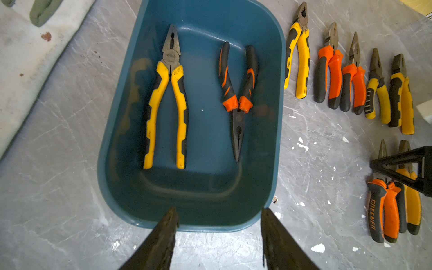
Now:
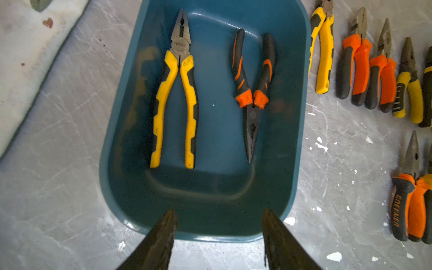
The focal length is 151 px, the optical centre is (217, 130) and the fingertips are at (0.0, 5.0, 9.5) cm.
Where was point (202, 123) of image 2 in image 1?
[192, 127]
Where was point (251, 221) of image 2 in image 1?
[237, 214]
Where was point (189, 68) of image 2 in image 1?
[179, 77]
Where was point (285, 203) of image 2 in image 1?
[267, 197]
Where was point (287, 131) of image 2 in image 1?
[268, 131]
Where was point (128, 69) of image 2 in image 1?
[124, 78]
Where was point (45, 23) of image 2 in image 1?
[44, 36]
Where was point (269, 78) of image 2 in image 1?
[252, 85]
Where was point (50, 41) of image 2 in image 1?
[49, 53]
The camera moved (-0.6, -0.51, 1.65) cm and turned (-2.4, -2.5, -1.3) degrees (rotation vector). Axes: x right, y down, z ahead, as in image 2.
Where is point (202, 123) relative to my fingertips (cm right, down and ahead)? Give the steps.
Same point in image 1: (192, 127)
Lens distortion: small
With the camera's turn undone = (192, 127) rotated by (2.4, 2.5, 1.3) degrees = (199, 120)
Disparity in x = 199 - 202 = -3 px, too small to triangulate
Estimated depth ≈ 18.9 cm
Right of the camera = (x - centre x) × depth / focal length = (202 - 217) × 18.9 / 151 = -1.9 cm
Down from the camera = (y - centre y) × depth / focal length = (123 - 130) × 18.9 / 151 = -0.9 cm
Offset = (right, down, depth) - fingertips = (-1.9, -0.9, 18.9) - (0.0, 5.0, 9.5) = (-1.9, -5.9, 9.4) cm
Is that point where the fingertips would close? no
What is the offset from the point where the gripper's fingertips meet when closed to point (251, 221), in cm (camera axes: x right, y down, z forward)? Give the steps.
Same point in image 1: (237, 214)
Lens distortion: small
With the camera's turn undone = (237, 214) rotated by (2.4, 2.5, 1.3) degrees = (241, 207)
Disparity in y = 207 - 221 = -14 px
Pixels from centre = 207 - 130 = 77 px
Depth = (focal length × move down - pixels from centre × move ahead) / disparity = (151 × (-0.51) - 77 × 1.65) / (-14) = (-77.01 - 127.05) / (-14) = -204.06 / (-14) = 14.6 cm
Right of the camera ≈ 3.3 cm
Down from the camera ≈ 8.3 cm
Offset = (right, down, depth) - fingertips = (3.3, 8.3, 14.6) - (0.0, 5.0, 9.5) = (3.3, 3.3, 5.1) cm
Is that point where the fingertips would close? no
